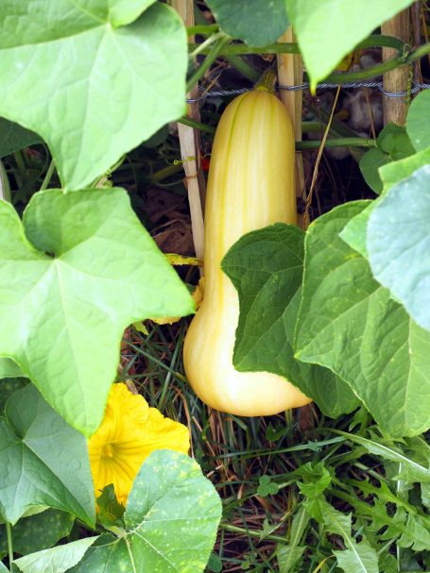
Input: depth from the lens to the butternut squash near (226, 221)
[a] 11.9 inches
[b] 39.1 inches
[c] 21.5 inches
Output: b
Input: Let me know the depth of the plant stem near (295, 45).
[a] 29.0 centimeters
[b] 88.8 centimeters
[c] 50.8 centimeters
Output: b
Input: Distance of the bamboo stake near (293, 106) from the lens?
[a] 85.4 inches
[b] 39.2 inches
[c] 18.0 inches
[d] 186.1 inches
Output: b
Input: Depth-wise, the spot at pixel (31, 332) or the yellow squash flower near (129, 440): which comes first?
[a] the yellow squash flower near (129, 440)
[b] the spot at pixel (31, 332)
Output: b
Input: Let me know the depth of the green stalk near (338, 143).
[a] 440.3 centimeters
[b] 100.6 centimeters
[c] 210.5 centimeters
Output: b
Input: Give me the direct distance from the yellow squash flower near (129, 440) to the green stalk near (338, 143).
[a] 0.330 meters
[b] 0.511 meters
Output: a
